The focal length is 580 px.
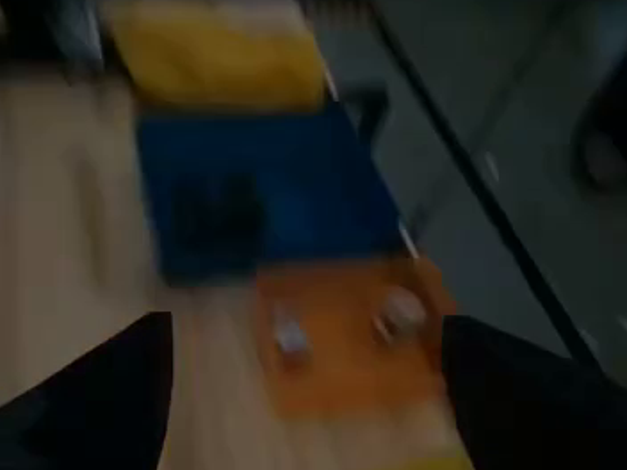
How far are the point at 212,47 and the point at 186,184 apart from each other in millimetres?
251

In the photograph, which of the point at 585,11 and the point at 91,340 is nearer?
the point at 91,340

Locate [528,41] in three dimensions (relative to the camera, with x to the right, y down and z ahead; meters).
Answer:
(1.039, -0.944, 2.924)

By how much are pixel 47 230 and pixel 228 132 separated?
22.6cm

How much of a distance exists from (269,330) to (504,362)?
1.489 ft

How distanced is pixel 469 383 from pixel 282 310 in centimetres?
45.8

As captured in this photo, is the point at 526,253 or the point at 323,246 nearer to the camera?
the point at 323,246

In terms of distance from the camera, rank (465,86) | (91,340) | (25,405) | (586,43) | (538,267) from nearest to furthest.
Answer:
(25,405), (91,340), (538,267), (465,86), (586,43)

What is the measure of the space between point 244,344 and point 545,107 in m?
2.430

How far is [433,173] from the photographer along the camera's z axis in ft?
7.012

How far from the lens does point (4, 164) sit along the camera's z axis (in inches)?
22.45

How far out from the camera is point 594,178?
2377 mm

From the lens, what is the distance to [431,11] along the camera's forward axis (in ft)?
9.338

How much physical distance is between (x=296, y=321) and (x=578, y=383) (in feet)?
1.557

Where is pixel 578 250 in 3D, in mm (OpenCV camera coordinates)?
(916, 53, 2101)

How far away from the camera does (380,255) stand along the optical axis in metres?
0.581

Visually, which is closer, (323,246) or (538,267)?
(323,246)

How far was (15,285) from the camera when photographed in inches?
19.54

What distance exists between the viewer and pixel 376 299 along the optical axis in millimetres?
583

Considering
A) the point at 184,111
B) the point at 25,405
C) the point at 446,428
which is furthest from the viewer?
the point at 184,111

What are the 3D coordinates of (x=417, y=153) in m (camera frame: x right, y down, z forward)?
(0.379, -0.299, 2.183)

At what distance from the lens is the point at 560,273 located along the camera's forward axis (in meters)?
2.003

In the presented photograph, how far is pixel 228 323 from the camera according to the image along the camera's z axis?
540 millimetres
